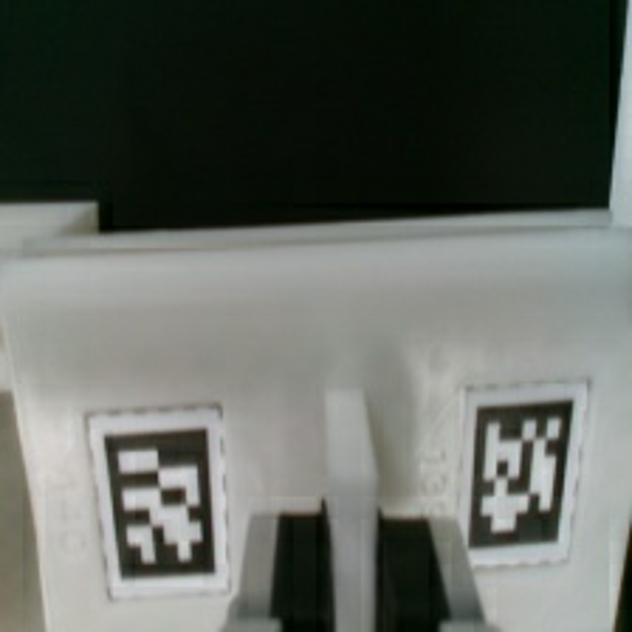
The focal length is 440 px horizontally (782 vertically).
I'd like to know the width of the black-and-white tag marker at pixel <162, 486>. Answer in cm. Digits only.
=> 3.3
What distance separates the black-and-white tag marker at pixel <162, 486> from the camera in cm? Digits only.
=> 11.9
